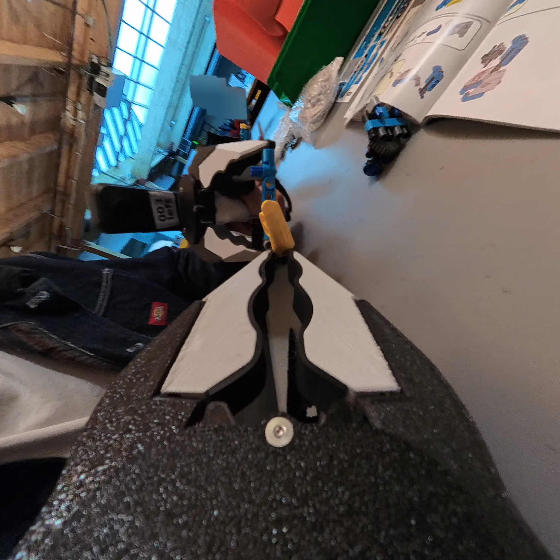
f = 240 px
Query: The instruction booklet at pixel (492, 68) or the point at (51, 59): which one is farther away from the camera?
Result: point at (51, 59)
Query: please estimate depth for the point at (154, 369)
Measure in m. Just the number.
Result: 0.069
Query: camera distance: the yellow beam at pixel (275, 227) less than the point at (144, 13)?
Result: yes
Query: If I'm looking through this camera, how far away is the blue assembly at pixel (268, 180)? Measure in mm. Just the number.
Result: 154
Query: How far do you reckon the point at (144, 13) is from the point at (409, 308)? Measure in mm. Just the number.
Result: 7285
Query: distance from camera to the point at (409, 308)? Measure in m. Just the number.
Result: 0.148
